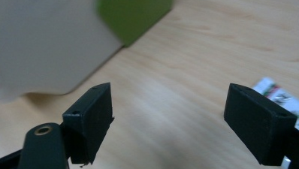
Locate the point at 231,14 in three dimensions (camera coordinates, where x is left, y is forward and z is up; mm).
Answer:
(-130, 257, 111)

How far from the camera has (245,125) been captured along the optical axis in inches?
3.12

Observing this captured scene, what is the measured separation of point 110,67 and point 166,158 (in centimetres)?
12.3

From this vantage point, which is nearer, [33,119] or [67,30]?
[67,30]

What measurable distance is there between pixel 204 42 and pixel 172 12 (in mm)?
87

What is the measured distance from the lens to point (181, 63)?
201 mm

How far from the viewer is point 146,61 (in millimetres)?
206

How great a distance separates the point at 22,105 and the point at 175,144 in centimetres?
16.8

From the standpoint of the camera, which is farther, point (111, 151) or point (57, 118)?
point (57, 118)

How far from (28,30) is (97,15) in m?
0.06

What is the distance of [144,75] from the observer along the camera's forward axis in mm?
193

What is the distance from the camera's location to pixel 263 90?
0.17 metres

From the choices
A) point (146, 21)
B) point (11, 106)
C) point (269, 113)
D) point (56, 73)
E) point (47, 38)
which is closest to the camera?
point (269, 113)

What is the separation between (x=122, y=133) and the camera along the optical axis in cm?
15.2

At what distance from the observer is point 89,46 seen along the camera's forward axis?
6.80 inches

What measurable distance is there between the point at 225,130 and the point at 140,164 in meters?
0.08

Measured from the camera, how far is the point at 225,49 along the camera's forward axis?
0.21 meters

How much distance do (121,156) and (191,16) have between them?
0.23m

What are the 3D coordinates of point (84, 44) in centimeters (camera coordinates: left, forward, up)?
(6.6, 16.7, 4.0)

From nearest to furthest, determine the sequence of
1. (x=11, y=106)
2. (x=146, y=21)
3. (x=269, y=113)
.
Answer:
(x=269, y=113), (x=11, y=106), (x=146, y=21)

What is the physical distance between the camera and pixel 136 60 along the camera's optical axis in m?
0.21

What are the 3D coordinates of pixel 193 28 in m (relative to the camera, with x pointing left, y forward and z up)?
(-0.065, 0.241, 0.083)
